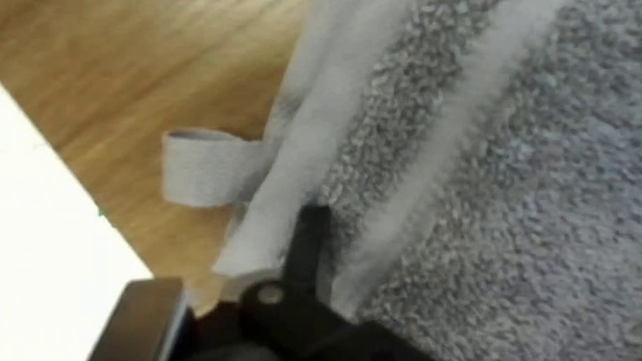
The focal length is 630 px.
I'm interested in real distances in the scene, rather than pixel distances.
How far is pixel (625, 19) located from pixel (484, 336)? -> About 9.2 cm.
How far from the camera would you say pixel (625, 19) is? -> About 14.4 cm.
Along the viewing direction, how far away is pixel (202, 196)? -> About 18.2 cm.
